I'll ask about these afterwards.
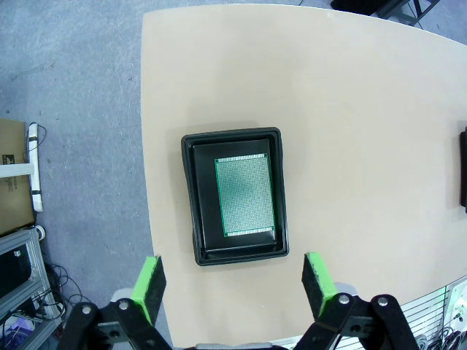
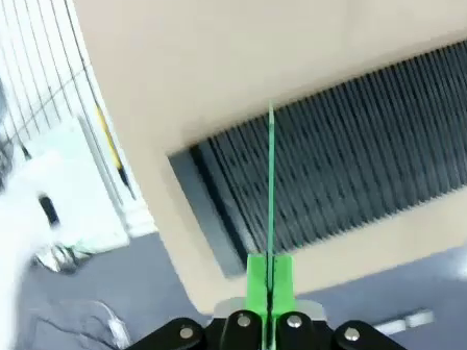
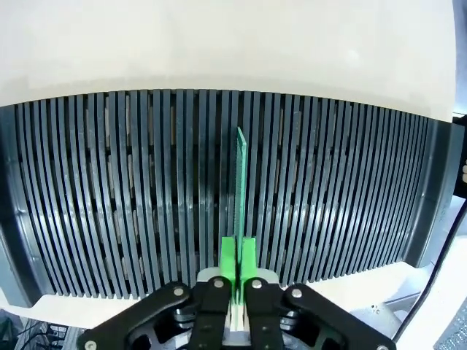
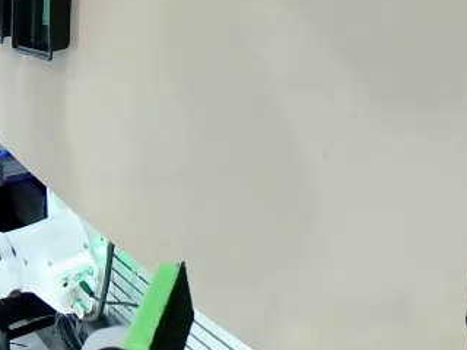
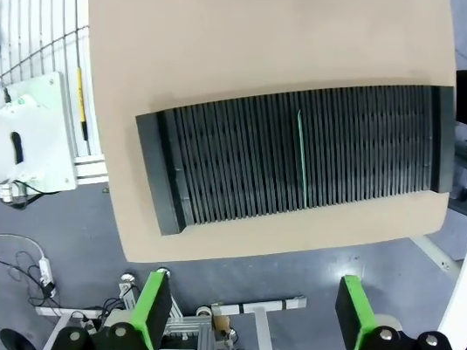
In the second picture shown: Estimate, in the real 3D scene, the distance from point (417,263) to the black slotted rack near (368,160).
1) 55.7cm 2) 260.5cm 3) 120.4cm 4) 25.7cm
3) 120.4cm

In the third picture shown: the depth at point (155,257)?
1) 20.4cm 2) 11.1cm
1) 20.4cm

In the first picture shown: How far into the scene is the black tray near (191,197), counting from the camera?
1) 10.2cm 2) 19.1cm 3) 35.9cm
3) 35.9cm

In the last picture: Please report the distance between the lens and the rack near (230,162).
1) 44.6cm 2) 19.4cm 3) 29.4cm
1) 44.6cm

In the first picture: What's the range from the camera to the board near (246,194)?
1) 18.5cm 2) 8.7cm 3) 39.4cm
3) 39.4cm

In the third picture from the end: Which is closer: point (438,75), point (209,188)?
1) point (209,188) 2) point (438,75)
1) point (209,188)

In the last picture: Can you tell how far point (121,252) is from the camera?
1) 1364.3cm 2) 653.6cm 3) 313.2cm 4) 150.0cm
4) 150.0cm

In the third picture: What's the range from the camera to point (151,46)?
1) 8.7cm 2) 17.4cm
2) 17.4cm

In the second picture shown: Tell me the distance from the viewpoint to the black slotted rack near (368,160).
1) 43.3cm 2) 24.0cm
1) 43.3cm

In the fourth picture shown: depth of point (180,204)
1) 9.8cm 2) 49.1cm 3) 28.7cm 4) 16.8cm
2) 49.1cm

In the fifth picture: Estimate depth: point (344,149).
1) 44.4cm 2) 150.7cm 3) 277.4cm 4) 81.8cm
1) 44.4cm

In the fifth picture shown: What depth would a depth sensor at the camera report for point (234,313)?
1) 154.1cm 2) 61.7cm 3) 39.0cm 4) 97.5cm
1) 154.1cm

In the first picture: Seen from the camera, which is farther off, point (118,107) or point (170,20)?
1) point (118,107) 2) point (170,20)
1) point (118,107)

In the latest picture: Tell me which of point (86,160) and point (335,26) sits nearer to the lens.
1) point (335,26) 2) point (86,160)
1) point (335,26)

